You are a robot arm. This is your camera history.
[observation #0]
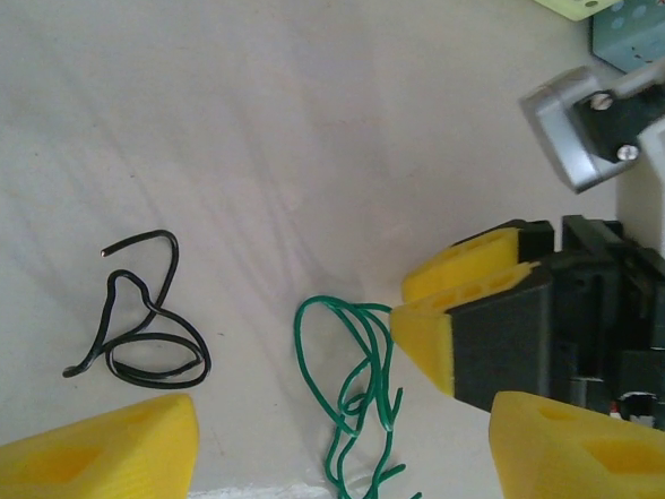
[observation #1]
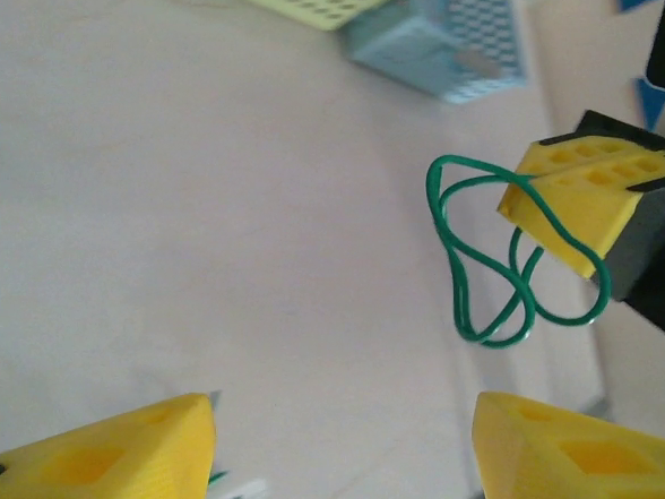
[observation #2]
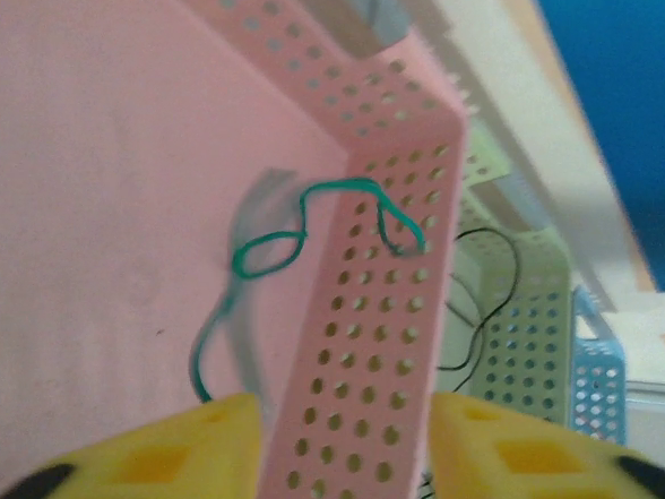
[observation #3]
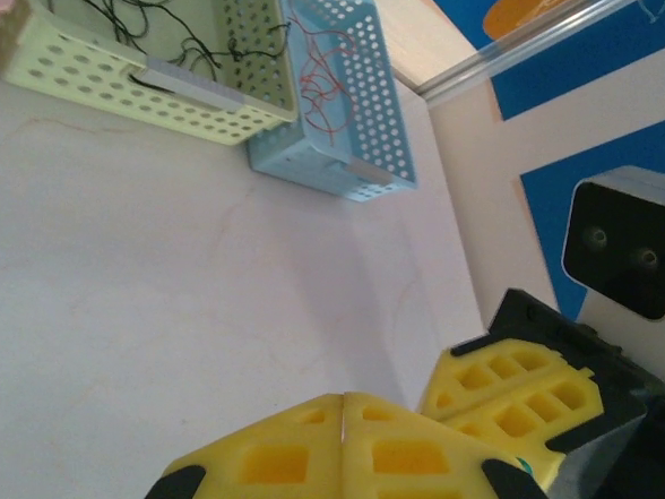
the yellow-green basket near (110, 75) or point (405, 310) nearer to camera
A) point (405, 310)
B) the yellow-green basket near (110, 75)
B
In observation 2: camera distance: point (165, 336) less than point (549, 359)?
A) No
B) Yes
B
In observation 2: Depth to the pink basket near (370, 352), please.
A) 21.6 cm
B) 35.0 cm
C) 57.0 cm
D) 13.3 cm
A
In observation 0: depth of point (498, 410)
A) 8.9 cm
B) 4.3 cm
A
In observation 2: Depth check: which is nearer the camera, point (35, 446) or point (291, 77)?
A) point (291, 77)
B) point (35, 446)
B
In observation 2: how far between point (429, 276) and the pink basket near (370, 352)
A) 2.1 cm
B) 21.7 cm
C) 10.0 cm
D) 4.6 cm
D
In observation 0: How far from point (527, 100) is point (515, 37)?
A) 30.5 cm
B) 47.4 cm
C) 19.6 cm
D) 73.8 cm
C
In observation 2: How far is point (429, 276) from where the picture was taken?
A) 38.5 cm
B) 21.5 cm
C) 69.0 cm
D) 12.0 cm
B
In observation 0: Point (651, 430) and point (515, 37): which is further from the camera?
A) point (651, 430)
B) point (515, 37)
B
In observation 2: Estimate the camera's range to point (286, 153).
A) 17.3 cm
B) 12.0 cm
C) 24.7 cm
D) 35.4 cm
C
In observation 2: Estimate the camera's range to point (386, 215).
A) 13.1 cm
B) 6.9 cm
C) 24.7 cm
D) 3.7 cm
C
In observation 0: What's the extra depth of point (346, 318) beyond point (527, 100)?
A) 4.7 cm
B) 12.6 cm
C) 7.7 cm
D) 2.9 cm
C
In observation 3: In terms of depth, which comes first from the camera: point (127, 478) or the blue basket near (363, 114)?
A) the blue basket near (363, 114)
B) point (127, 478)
B
